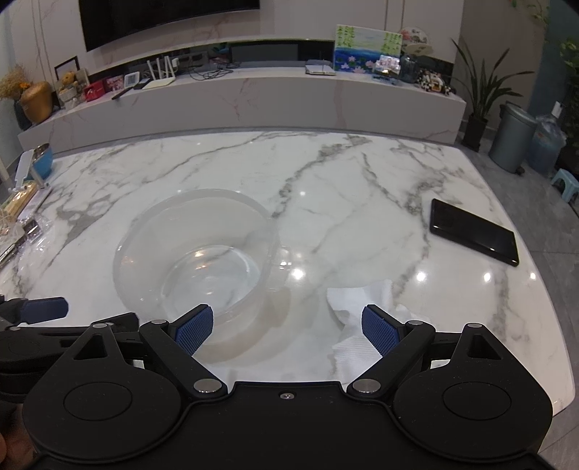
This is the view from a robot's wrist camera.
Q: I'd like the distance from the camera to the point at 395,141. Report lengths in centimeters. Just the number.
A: 53.6
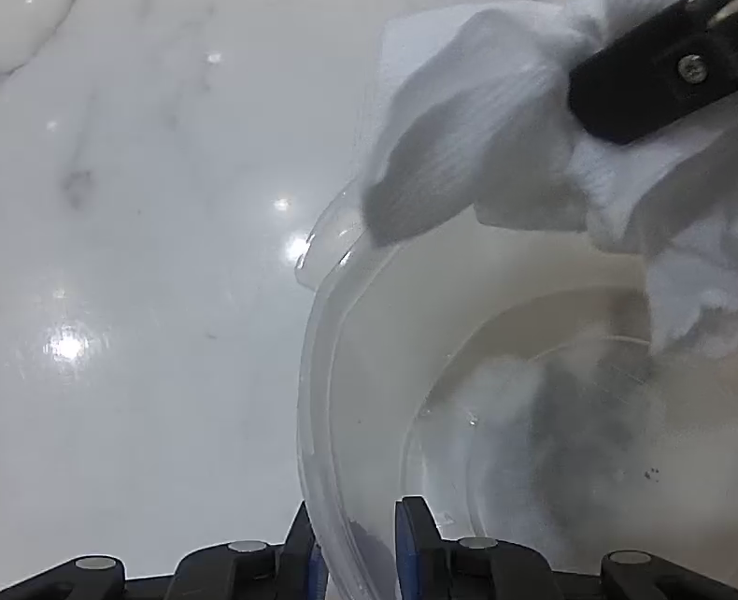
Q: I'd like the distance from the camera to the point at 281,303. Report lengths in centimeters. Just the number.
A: 23.3
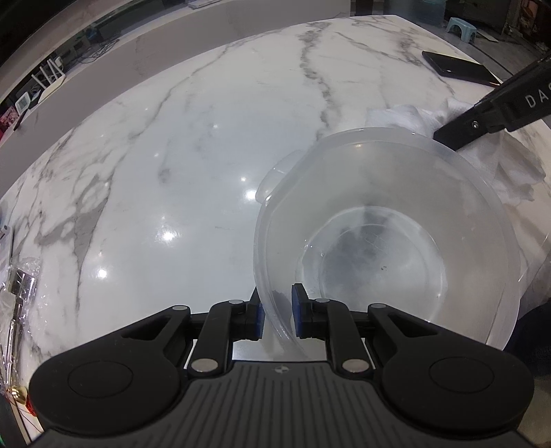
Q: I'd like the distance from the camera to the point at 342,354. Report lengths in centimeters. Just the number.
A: 6.3
